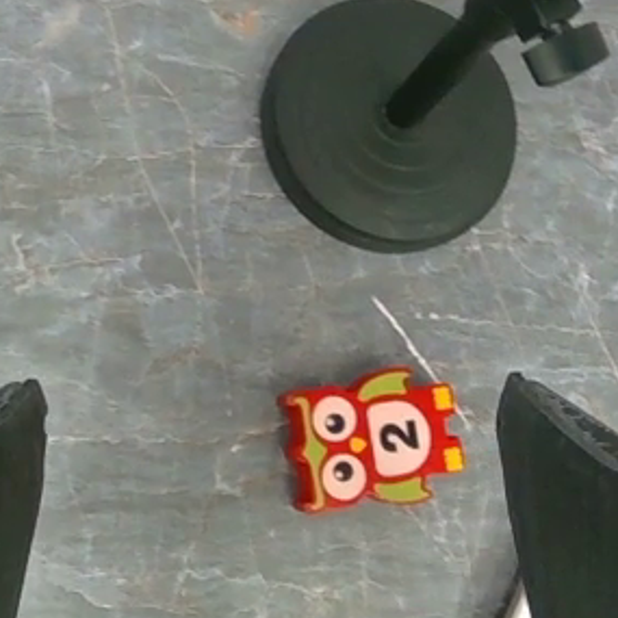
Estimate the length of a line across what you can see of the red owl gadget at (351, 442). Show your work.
Real size ≈ 6.7 cm
Edges: (287, 453), (448, 428)
Apparent size = √((448 − 287)² + (453 − 428)²) = 163 px
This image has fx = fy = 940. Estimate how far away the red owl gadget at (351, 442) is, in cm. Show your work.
Depth = focal length × real size / apparent size = 940 × 6.7 / 163 = 38.6 cm
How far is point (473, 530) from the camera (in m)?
0.396
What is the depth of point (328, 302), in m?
0.397
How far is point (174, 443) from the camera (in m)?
0.373
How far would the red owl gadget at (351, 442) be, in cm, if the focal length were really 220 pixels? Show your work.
Depth = focal length × real size / apparent size = 220 × 6.7 / 163 = 9.0 cm
